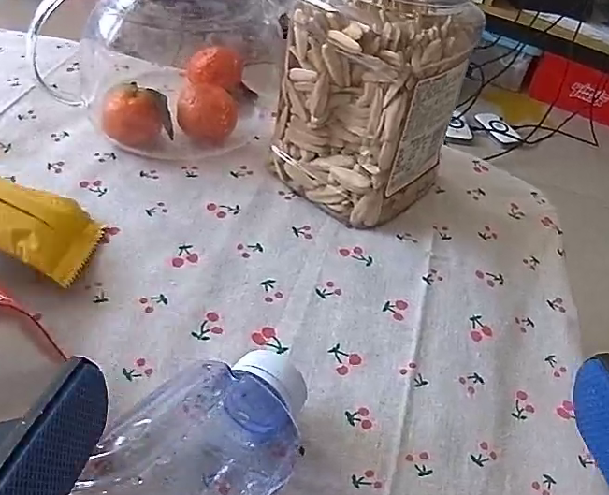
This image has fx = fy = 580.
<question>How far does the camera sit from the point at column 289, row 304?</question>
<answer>~28.8 cm</answer>
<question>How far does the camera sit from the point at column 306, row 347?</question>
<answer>~27.1 cm</answer>
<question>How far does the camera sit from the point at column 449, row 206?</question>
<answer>~36.0 cm</answer>
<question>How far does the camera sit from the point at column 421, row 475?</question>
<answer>~22.9 cm</answer>
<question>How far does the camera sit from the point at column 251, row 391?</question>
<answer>~21.1 cm</answer>
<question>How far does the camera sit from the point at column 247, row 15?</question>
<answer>~33.1 cm</answer>
